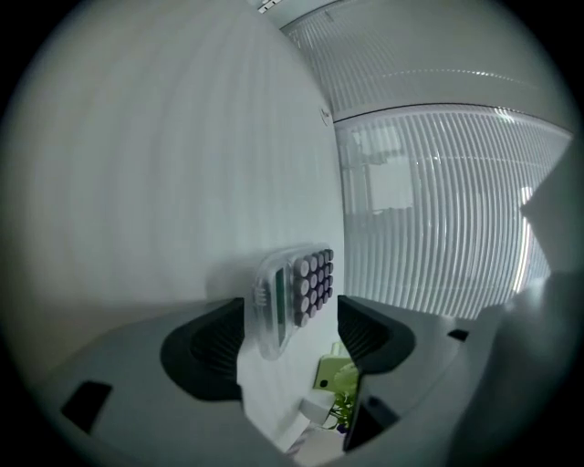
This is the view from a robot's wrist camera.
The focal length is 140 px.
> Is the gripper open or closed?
It is open.
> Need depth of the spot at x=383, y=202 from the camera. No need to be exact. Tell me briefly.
The depth is 324 mm.
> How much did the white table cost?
The photo can't tell.
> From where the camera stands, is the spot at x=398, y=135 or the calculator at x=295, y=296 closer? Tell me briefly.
It's the calculator at x=295, y=296.
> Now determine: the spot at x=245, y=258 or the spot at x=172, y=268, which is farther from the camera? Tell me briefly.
It would be the spot at x=245, y=258.
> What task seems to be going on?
The gripper seems to be reaching to pick up a calculator from a white surface.
